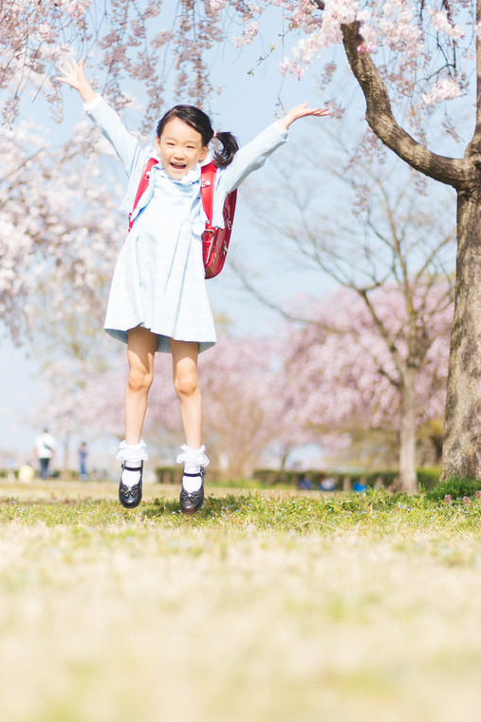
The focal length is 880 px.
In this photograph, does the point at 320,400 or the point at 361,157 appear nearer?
the point at 361,157

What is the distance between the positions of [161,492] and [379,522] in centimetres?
1214

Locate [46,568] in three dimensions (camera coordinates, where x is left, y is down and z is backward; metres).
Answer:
(0.70, 0.75, -3.21)

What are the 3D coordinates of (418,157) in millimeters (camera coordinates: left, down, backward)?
(-1725, -1969, -8484)

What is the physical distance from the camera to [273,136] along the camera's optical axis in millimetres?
5745

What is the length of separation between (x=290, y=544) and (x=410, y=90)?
7666 millimetres

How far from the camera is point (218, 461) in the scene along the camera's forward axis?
35980 mm

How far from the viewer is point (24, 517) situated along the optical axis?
655 cm

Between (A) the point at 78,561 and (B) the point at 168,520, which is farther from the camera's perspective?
(B) the point at 168,520

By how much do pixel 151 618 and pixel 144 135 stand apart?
823 centimetres

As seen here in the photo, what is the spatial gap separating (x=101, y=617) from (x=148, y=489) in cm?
1981

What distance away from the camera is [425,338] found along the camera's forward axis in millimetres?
22465

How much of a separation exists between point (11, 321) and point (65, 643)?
19.5 metres

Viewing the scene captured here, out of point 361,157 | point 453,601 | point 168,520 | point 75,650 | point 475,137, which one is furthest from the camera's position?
point 361,157

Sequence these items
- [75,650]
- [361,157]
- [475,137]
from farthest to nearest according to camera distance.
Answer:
[361,157] > [475,137] > [75,650]

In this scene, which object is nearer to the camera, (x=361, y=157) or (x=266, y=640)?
(x=266, y=640)

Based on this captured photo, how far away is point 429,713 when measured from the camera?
1686mm

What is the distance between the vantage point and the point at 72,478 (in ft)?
134

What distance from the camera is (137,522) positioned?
6130 mm

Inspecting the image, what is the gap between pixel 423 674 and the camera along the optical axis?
192 cm

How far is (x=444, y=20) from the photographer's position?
757 centimetres

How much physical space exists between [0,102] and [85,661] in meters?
8.78

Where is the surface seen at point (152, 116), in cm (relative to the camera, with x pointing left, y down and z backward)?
(102, -281, -1013)
